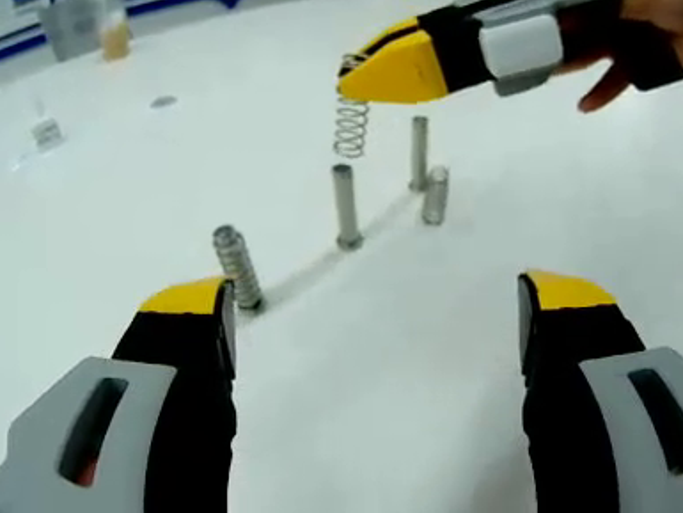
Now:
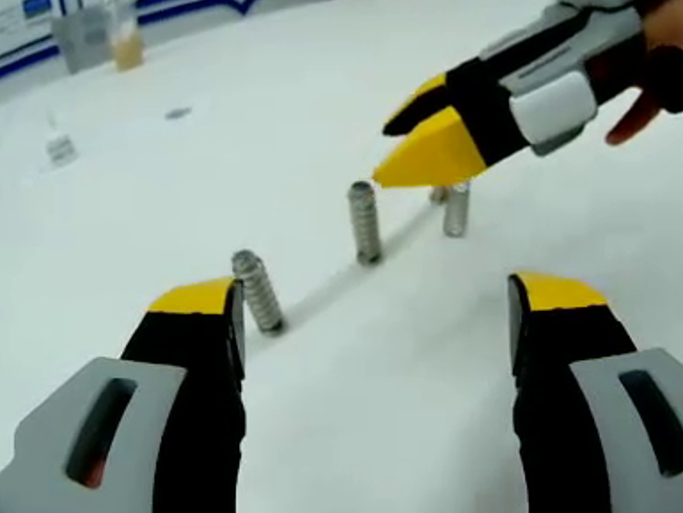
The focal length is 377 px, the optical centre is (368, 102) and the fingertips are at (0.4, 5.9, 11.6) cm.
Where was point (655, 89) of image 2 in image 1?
[626, 62]
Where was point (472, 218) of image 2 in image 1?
[451, 206]
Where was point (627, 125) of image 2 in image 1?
[598, 94]
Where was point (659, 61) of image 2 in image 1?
[631, 30]
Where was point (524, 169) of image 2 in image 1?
[503, 159]
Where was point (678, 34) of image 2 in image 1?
[654, 9]
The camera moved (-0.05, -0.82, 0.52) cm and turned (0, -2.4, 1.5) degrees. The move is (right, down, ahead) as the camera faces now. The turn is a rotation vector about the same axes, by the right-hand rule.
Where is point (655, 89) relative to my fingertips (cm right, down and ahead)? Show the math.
Same point in image 1: (626, 62)
Lens distortion: too large to triangulate
Depth ≈ 15.7 cm
Right of the camera ≈ 15.2 cm
Down from the camera ≈ -0.7 cm
From the fingertips = (right, down, depth) - fingertips = (15.2, -0.7, 15.7) - (0.4, 5.9, 11.6) = (14.8, -6.6, 4.1) cm
Between the fingers? no
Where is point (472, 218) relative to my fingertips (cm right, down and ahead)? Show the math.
Same point in image 1: (451, 206)
Lens distortion: too large to triangulate
Depth ≈ 25.0 cm
Right of the camera ≈ 7.3 cm
Down from the camera ≈ 8.1 cm
From the fingertips = (right, down, depth) - fingertips = (7.3, 8.1, 25.0) - (0.4, 5.9, 11.6) = (6.9, 2.2, 13.4) cm
Between the fingers? no
